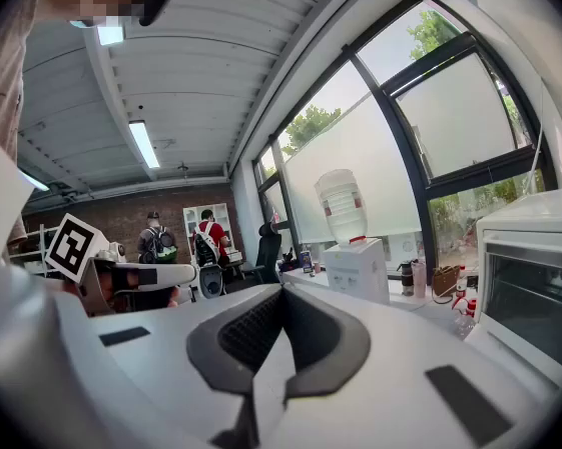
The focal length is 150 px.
<question>depth of the spot at pixel (393,275)
A. 2.14 m
B. 1.11 m</question>
<answer>B</answer>
<question>depth of the spot at pixel (192,201)
A. 3.27 m
B. 4.84 m</question>
<answer>A</answer>
<question>depth of the spot at pixel (273,253)
A. 1.79 m
B. 2.83 m</question>
<answer>A</answer>
<question>depth of the spot at pixel (152,154)
A. 0.98 m
B. 0.56 m
C. 1.71 m</question>
<answer>C</answer>
<question>depth of the spot at pixel (341,267)
A. 0.88 m
B. 1.49 m
C. 0.51 m</question>
<answer>A</answer>
<question>depth of the spot at pixel (210,207)
A. 5.76 m
B. 3.32 m
C. 9.99 m
D. 17.32 m</question>
<answer>B</answer>
<question>Is the separation between the spot at pixel (266,220) and the camera under 6 m?
A. Yes
B. No</question>
<answer>A</answer>
